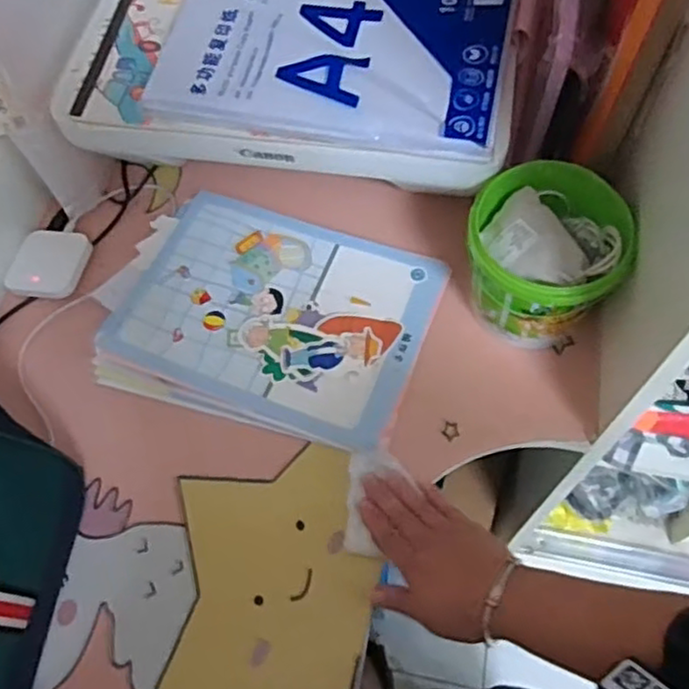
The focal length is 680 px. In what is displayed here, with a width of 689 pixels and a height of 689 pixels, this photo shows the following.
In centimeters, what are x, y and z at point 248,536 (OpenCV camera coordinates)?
(-8.3, 16.6, 58.6)

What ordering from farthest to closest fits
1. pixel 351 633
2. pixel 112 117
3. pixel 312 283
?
pixel 312 283 → pixel 112 117 → pixel 351 633

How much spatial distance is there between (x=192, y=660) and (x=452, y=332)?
36.8cm

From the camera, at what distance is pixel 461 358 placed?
2.130ft

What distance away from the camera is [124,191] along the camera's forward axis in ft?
2.497

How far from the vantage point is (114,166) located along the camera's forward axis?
76.7 centimetres

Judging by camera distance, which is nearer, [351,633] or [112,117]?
[351,633]

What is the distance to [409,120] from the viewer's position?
21.87 inches

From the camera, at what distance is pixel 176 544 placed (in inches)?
23.12

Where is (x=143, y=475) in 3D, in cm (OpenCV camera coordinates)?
(-18.3, 11.9, 61.5)

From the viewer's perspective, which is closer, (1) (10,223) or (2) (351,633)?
(2) (351,633)

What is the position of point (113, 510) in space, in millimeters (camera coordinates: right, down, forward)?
(-205, 147, 601)

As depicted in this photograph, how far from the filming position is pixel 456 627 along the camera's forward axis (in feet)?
1.652

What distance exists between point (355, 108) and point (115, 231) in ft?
1.059

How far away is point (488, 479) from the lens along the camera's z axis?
1021 mm

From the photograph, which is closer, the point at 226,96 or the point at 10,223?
the point at 226,96

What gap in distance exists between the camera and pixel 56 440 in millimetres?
630

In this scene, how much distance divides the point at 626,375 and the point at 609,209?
14.5 centimetres

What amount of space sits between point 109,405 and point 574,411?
1.411 feet

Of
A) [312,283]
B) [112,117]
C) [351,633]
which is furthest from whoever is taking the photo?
[312,283]

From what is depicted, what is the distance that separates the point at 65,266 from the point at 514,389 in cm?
47.4

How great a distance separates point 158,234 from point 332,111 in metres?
0.252

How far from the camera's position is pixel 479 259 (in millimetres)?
563
